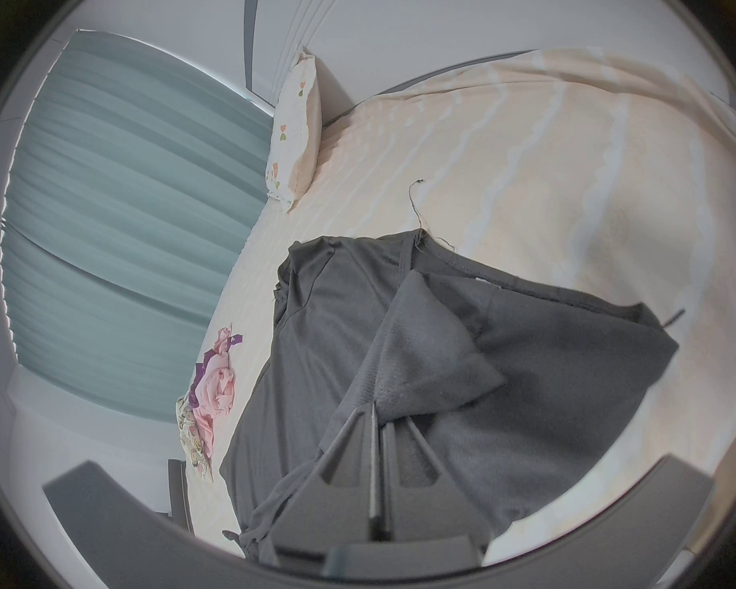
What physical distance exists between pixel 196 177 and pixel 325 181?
1265 mm

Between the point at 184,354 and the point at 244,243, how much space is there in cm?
116.6

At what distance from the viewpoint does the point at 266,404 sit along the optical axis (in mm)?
271

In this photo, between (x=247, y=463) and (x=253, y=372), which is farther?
(x=253, y=372)

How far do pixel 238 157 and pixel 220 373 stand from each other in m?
1.38

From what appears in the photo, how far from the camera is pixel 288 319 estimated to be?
28.2cm

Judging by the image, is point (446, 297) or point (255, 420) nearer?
point (446, 297)

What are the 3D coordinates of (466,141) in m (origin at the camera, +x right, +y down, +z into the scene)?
(0.108, -0.169, 0.186)

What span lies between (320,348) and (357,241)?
122 mm

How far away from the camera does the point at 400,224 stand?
211mm

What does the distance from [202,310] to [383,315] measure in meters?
1.83

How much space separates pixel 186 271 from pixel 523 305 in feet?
5.96

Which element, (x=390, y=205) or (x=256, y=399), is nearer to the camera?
(x=390, y=205)

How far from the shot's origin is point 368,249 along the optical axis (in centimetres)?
20.7

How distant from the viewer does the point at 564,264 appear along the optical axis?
0.308ft

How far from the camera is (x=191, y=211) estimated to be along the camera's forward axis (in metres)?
1.09

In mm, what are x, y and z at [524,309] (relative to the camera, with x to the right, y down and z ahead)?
(85, 8, 97)

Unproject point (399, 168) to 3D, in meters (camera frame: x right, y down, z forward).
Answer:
(0.042, -0.170, 0.256)

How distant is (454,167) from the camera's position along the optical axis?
0.19 meters

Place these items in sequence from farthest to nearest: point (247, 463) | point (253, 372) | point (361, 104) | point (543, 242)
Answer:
point (361, 104)
point (253, 372)
point (247, 463)
point (543, 242)

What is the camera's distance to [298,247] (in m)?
0.29

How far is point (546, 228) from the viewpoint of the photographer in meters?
0.11

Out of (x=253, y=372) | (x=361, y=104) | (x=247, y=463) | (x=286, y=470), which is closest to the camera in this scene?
(x=286, y=470)
